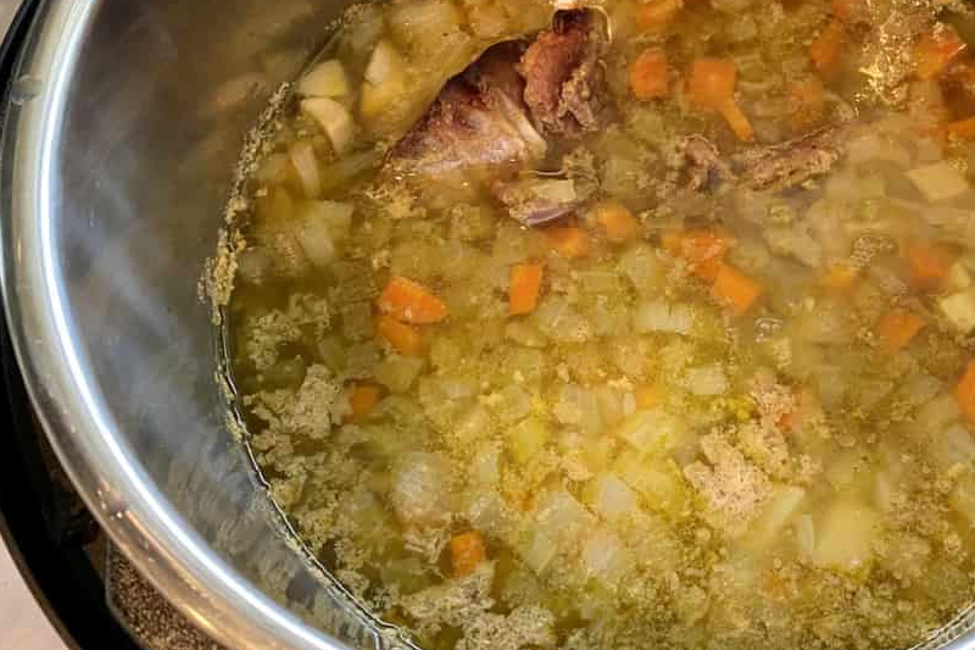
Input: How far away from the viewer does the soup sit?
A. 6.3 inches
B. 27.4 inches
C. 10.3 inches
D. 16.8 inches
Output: D. 16.8 inches
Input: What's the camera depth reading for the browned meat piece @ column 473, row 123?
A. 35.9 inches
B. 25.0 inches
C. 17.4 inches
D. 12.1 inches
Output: C. 17.4 inches
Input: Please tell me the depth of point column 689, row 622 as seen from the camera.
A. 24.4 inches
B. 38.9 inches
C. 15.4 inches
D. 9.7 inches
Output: C. 15.4 inches
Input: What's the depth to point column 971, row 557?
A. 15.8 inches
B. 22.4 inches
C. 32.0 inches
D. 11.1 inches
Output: A. 15.8 inches
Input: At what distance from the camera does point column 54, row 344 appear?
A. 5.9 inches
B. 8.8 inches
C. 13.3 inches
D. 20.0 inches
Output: C. 13.3 inches
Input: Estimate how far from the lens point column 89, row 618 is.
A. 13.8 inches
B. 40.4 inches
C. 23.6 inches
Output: A. 13.8 inches
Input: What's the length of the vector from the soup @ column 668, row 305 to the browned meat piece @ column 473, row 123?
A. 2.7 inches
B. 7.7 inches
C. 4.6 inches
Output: A. 2.7 inches
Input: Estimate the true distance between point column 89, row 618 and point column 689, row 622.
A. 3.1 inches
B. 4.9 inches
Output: B. 4.9 inches
